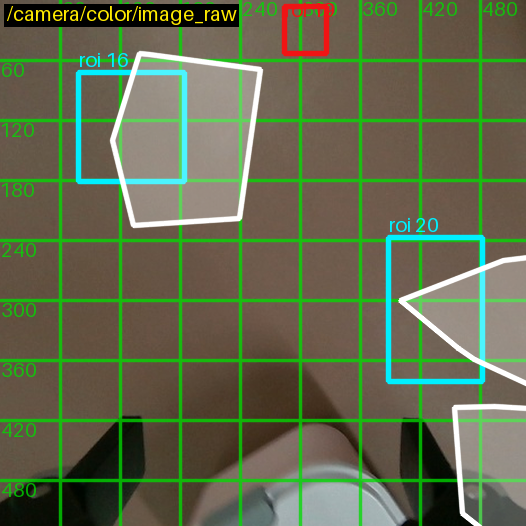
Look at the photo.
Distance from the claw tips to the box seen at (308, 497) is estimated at 23 cm.
